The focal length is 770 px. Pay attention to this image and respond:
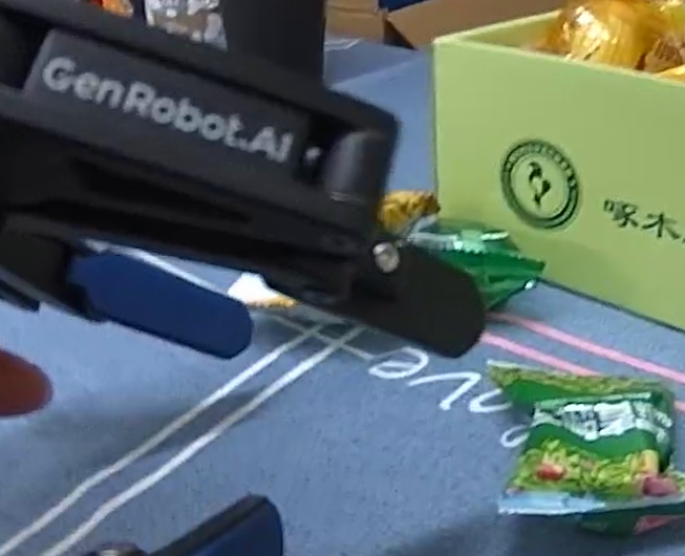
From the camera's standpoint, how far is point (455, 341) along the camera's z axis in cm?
15.9

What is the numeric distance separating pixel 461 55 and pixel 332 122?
0.196 metres

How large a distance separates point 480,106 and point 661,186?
0.257ft

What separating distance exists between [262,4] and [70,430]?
1.129 feet

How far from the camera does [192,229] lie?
117 millimetres

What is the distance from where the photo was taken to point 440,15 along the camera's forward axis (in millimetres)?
708

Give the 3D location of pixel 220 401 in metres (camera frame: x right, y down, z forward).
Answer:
(-0.042, 0.040, 0.257)

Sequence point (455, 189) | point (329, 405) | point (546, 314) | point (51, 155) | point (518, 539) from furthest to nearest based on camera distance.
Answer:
1. point (455, 189)
2. point (546, 314)
3. point (329, 405)
4. point (518, 539)
5. point (51, 155)

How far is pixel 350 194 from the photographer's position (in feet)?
0.360

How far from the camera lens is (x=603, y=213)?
0.266 meters

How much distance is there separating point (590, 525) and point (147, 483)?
130mm

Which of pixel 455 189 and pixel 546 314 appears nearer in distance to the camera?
pixel 546 314

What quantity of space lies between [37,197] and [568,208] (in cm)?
21.0

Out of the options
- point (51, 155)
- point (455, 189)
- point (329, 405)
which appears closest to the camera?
point (51, 155)

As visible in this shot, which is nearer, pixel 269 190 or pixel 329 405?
pixel 269 190

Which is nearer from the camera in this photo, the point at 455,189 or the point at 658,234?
the point at 658,234

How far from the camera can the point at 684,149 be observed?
0.763 feet

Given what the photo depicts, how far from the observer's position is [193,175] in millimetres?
99

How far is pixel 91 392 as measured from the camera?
0.877 ft

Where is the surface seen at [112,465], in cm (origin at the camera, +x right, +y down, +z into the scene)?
(-7.5, 5.7, 23.4)

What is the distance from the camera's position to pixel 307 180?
0.109 metres

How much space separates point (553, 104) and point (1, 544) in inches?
9.15

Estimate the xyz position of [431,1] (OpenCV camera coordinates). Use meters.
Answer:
(0.075, -0.263, 0.707)
